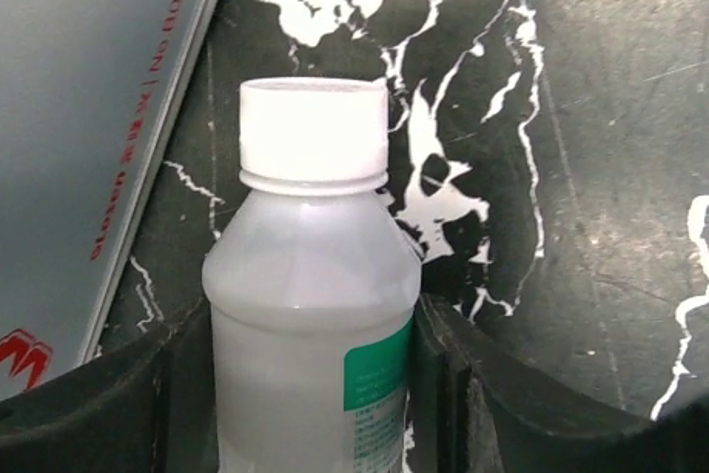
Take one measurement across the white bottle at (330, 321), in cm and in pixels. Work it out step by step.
True size ≈ 3.9 cm
Opposite edges: (213, 321), (410, 321)
Size in the image = 410 - 213 = 197 px
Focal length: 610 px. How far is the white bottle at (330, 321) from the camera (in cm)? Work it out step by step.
Distance from the camera = focal length × true size / size in the image = 610 × 3.9 / 197 = 12.1 cm
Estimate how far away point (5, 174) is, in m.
0.095
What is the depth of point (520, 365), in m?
0.097
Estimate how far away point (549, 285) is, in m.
0.144
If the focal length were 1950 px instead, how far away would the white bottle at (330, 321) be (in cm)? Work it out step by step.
Distance from the camera = focal length × true size / size in the image = 1950 × 3.9 / 197 = 38.6 cm
